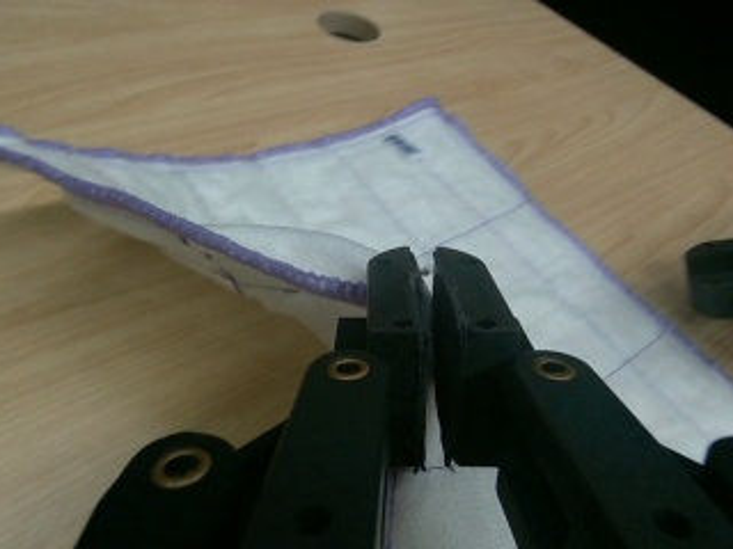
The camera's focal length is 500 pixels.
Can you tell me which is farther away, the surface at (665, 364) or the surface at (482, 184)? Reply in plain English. The farther one is the surface at (482, 184).
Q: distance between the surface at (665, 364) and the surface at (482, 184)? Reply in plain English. Around 0.135 m, point to point.
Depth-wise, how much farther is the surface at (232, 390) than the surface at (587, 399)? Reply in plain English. Around 0.118 m, I think.
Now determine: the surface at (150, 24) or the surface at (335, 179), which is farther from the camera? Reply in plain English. Farther: the surface at (150, 24)
